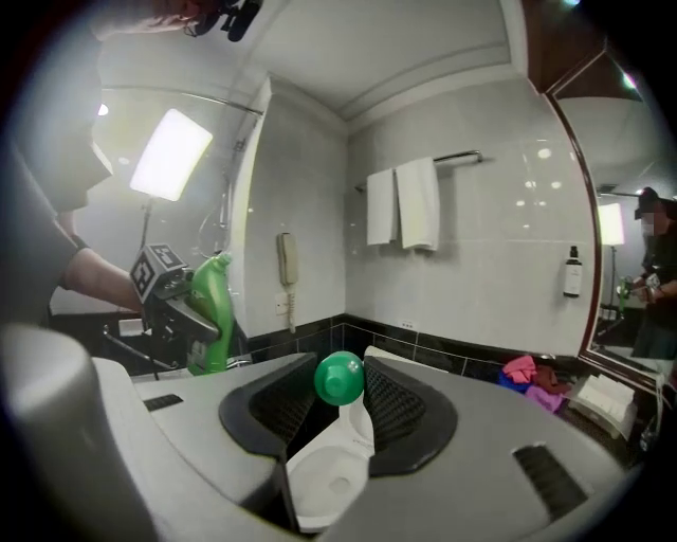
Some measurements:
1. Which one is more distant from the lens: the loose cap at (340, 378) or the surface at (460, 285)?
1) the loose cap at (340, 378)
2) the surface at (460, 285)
2
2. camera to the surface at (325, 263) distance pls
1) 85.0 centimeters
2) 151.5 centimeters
1
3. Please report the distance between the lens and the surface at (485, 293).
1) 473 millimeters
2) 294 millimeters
1
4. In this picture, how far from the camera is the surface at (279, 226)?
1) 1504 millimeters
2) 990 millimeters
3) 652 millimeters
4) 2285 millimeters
3
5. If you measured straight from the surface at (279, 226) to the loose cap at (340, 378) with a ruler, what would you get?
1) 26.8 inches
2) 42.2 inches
1
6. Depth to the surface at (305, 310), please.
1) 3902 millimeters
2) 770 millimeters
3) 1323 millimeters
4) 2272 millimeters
2
